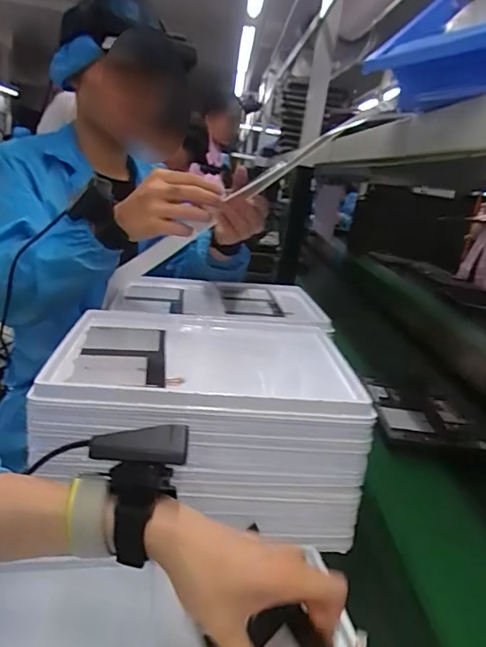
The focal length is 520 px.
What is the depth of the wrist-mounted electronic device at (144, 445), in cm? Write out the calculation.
Opposite edges: (89, 441), (188, 445)
Actual size ≈ 7.2 cm
Apparent size = √((188 − 89)² + (445 − 441)²) = 99 px
Distance from the camera = focal length × actual size ÷ apparent size = 520 × 7.2 ÷ 99 = 37.8 cm
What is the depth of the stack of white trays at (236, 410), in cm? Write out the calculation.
Opposite edges: (39, 372), (367, 470)
Actual size ≈ 40.6 cm
Apparent size = √((367 − 39)² + (470 − 372)²) = 342 px
Distance from the camera = focal length × actual size ÷ apparent size = 520 × 40.6 ÷ 342 = 61.7 cm
